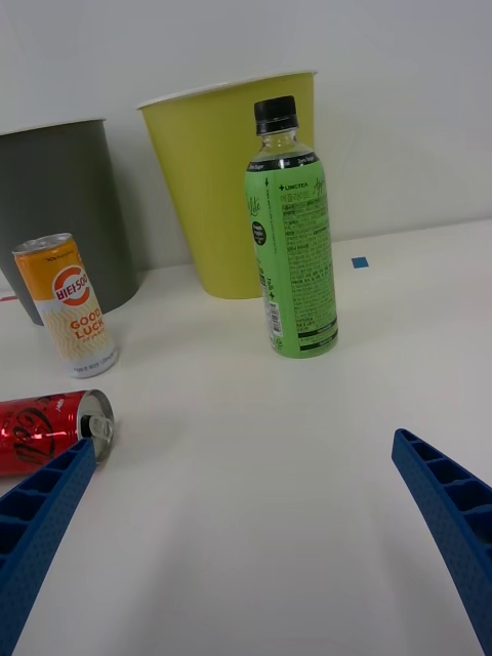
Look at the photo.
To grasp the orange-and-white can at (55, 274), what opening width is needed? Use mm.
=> roughly 52 mm
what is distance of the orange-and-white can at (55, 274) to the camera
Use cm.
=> roughly 34.9 cm
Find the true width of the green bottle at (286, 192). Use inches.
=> roughly 2.4 in
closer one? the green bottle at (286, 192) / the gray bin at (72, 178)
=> the green bottle
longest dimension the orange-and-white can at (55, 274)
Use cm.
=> roughly 13.8 cm
